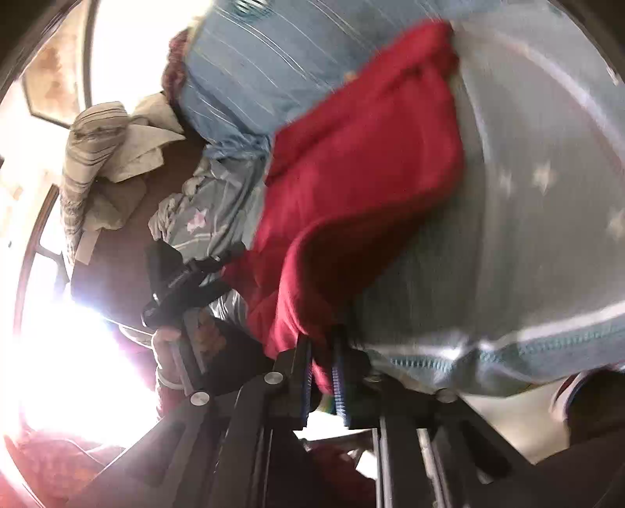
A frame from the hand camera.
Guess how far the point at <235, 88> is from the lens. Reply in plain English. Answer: The point at <235, 88> sits about 49.6 cm away.
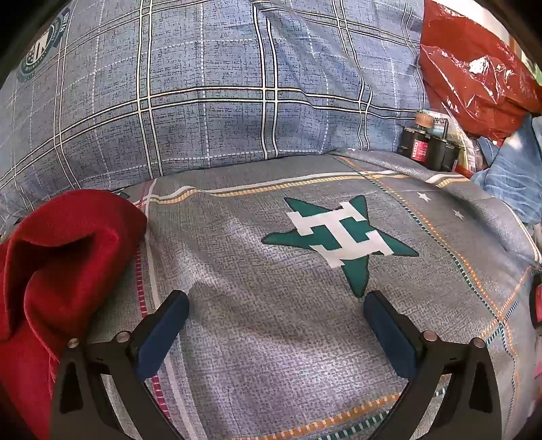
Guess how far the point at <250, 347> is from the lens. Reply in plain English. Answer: The point at <250, 347> sits about 9.2 cm away.
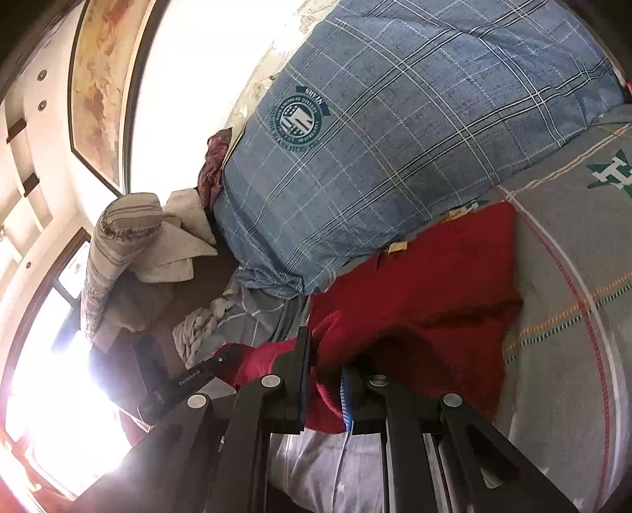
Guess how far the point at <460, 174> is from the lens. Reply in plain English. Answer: The point at <460, 174> sits about 33.1 cm away.
